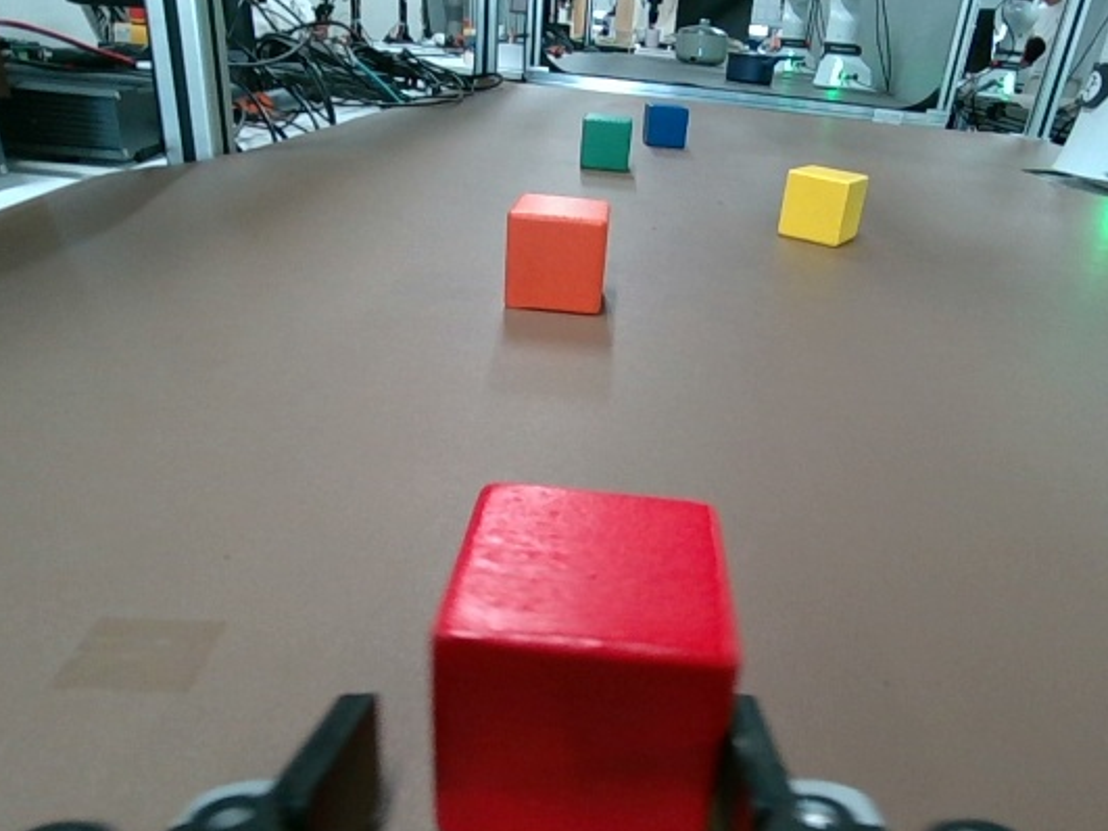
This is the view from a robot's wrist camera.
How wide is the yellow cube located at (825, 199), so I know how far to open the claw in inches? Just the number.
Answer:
2.3
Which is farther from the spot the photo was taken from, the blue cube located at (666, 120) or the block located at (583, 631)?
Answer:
blue cube
